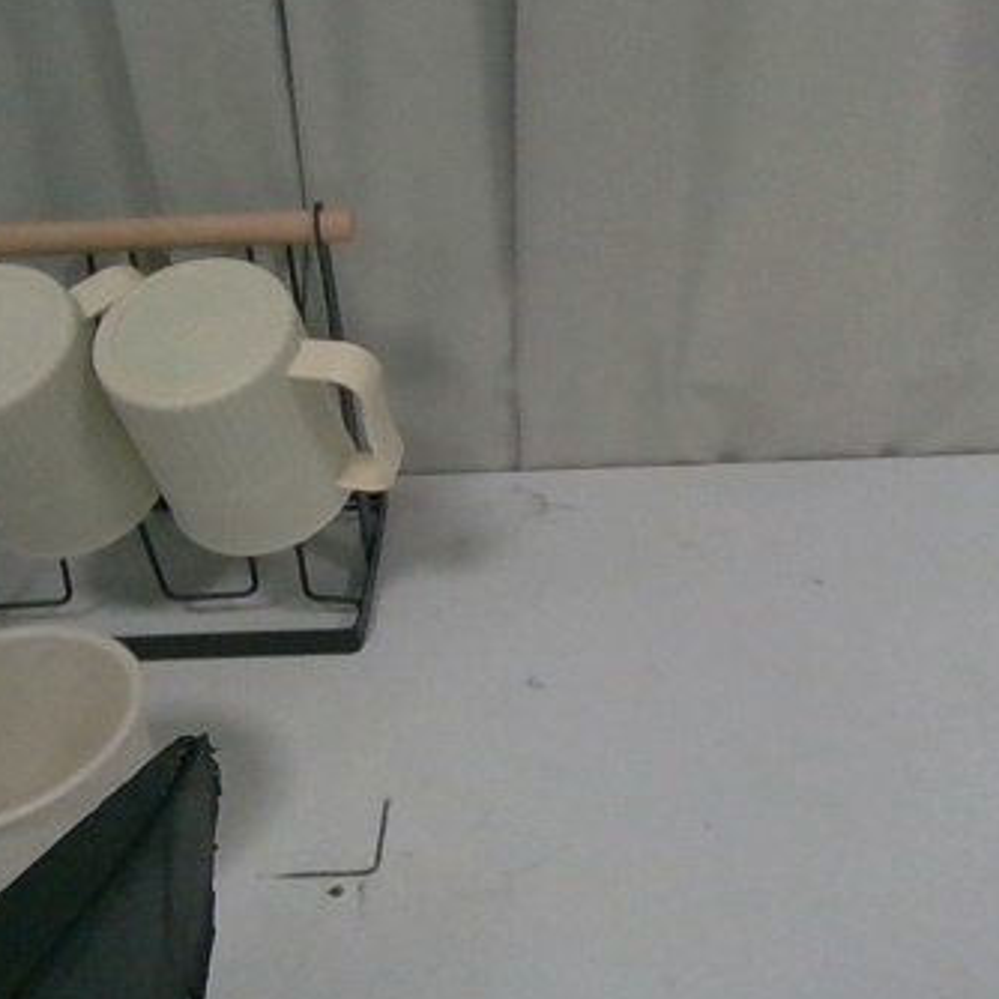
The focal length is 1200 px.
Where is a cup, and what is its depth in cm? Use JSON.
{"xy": [219, 387], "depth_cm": 41.8}
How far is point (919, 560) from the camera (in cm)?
56.7
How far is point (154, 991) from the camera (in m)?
0.086
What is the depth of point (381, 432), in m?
0.461
